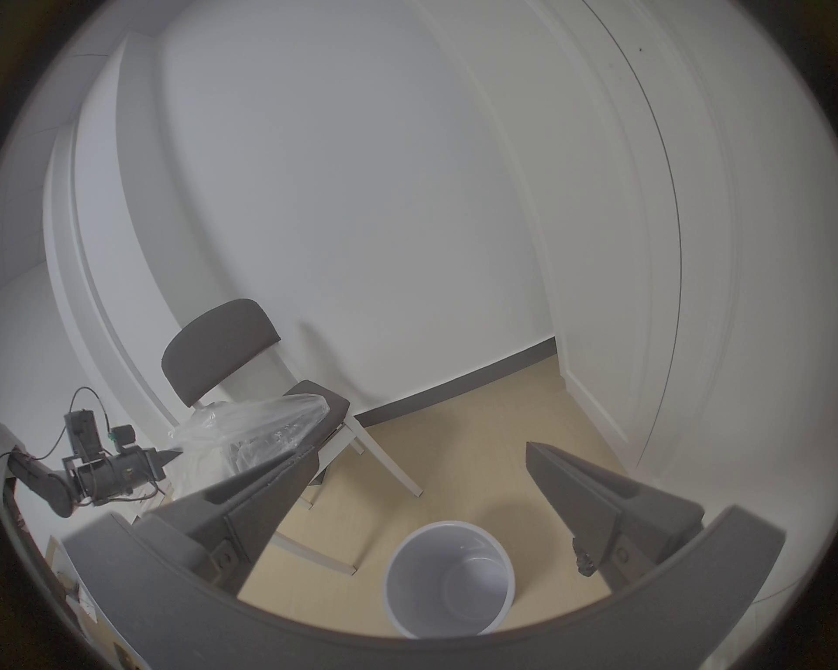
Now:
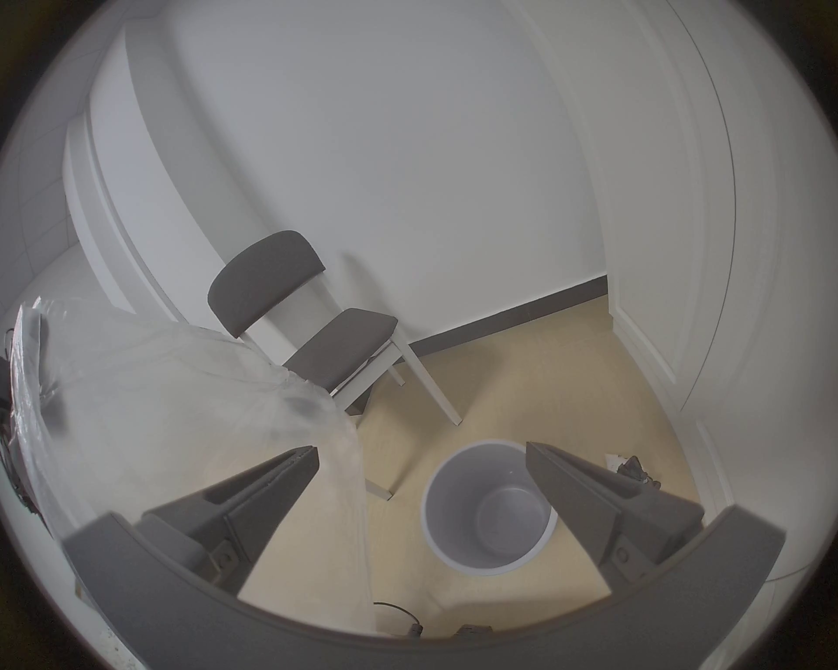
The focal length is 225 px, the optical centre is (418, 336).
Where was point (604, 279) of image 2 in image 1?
[553, 341]
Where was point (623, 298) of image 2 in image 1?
[571, 360]
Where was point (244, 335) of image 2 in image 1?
[197, 404]
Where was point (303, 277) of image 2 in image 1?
[258, 347]
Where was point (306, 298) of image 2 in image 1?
[262, 364]
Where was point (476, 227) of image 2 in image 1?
[429, 300]
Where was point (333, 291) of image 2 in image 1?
[288, 361]
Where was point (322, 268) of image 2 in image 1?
[278, 339]
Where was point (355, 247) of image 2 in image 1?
[312, 316]
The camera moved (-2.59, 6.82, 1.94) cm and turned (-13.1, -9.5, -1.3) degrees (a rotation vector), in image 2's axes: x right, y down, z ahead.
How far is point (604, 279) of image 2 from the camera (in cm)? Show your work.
Same point in image 1: (553, 341)
Lens distortion: too large to triangulate
Depth by eye ≈ 71.9 cm
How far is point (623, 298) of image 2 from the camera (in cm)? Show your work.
Same point in image 1: (571, 360)
Lens distortion: too large to triangulate
Depth by eye ≈ 47.7 cm
